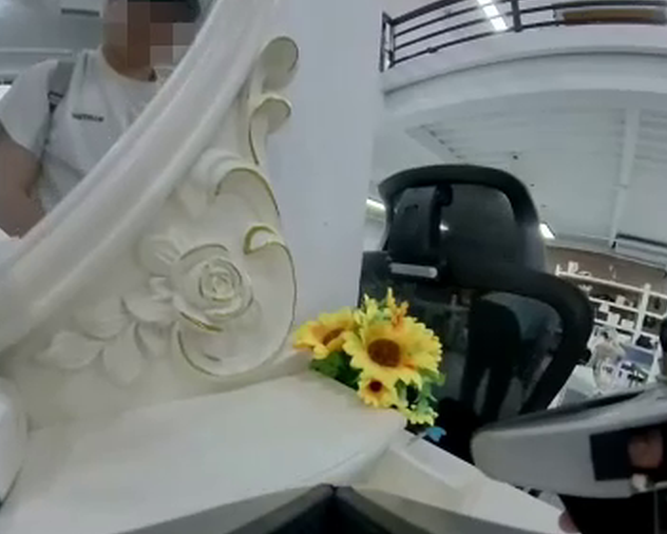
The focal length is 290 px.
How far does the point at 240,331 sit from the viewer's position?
24.2 centimetres

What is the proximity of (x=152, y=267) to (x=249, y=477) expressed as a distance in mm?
162

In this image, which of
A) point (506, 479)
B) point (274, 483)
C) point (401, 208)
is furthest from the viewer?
point (401, 208)

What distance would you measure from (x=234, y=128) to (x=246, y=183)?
4.7cm

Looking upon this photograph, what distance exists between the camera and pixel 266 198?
10.02 inches

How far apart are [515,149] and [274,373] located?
358.1cm

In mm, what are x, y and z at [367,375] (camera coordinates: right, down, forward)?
(31, 93, 237)

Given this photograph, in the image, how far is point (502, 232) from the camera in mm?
406

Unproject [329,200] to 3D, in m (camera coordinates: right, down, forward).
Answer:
(-0.004, -0.082, 0.363)

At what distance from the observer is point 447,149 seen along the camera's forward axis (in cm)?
328.9

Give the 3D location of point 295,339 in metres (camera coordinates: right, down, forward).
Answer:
(-0.041, 0.076, 0.296)

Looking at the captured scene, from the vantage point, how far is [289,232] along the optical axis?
32.0cm

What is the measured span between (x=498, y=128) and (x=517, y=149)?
532 millimetres

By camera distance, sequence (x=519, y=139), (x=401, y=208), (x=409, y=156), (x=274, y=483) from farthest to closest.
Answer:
(x=409, y=156), (x=519, y=139), (x=401, y=208), (x=274, y=483)

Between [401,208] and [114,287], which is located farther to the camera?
[401,208]

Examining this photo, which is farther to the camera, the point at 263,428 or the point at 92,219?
the point at 263,428

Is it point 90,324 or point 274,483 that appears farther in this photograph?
point 90,324

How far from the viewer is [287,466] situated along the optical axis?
146 millimetres

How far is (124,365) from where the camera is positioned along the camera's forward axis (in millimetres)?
178

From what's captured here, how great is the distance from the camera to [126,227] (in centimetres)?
17.3

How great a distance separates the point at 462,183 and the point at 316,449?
0.423 metres

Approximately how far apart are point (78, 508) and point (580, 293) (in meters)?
0.528

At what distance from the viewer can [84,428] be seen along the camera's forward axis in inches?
5.63
